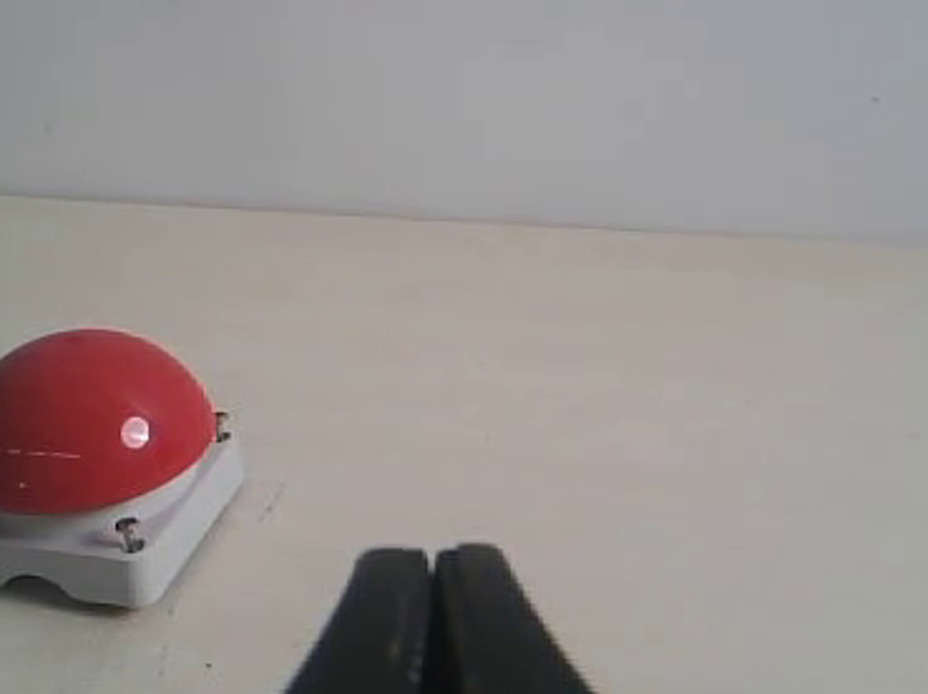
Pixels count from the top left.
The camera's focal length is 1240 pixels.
Would you say the red button @ x=81, y=423 is less than 700 mm from the gripper's fingertips? (Y/N)
Answer: Y.
